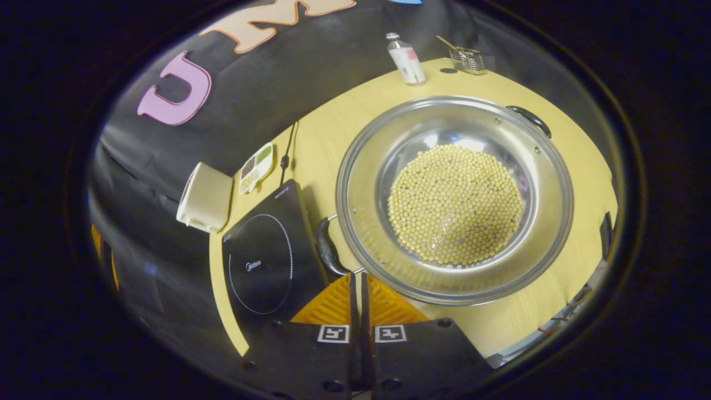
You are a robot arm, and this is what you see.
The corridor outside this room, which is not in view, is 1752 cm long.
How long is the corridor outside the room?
1752 cm
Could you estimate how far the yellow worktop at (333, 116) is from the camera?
approximately 42.4 centimetres
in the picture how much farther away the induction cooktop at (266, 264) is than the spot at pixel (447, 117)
approximately 3.5 centimetres
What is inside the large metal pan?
Small, round, pale yellow beans
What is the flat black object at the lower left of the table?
It is an induction cooktop.
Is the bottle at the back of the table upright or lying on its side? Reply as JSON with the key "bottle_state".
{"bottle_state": "upright"}
